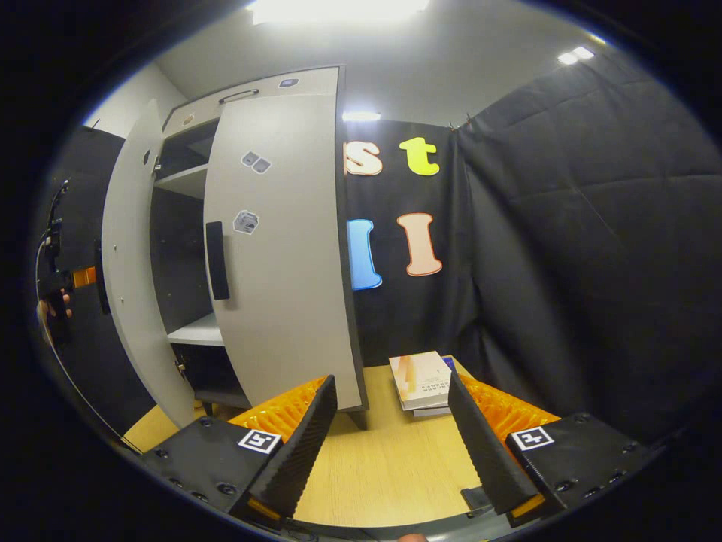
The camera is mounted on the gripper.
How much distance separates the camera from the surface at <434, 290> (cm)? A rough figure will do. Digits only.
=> 108
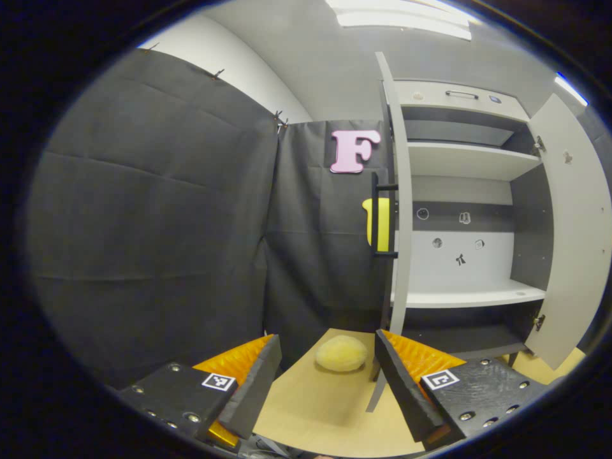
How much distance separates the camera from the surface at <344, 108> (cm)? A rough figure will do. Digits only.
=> 261
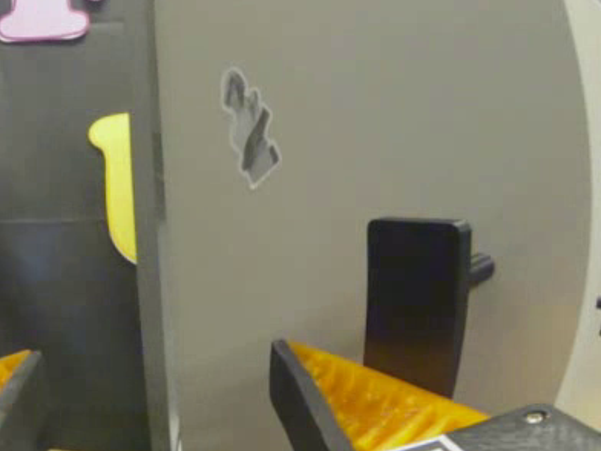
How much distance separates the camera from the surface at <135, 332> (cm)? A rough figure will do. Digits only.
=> 80
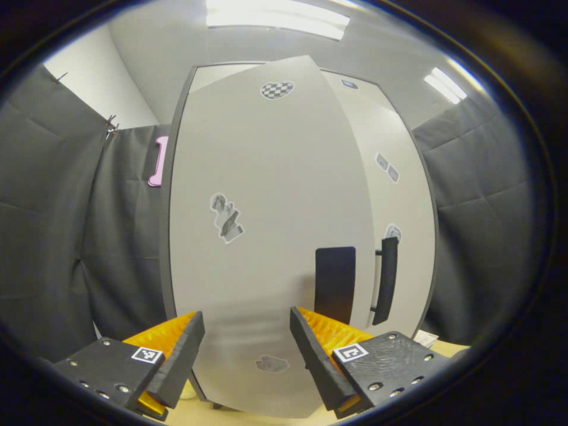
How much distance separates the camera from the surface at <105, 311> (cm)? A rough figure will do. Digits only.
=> 43
